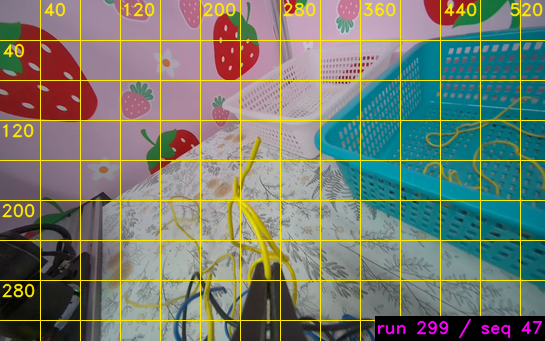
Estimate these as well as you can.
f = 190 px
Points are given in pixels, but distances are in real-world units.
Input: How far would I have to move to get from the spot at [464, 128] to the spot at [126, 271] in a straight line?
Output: 58.6 centimeters
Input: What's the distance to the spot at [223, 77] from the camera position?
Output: 62.2 centimeters
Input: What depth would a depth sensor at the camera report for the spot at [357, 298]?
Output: 19.3 centimeters
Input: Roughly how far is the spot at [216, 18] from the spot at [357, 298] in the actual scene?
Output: 68.5 centimeters
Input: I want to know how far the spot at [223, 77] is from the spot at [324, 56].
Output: 31.7 centimeters
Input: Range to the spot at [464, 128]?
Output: 30.8 centimeters
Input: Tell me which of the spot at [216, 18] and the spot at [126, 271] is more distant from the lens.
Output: the spot at [216, 18]
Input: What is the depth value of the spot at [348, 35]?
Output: 54.1 centimeters
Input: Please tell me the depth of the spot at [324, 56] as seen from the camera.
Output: 54.5 centimeters
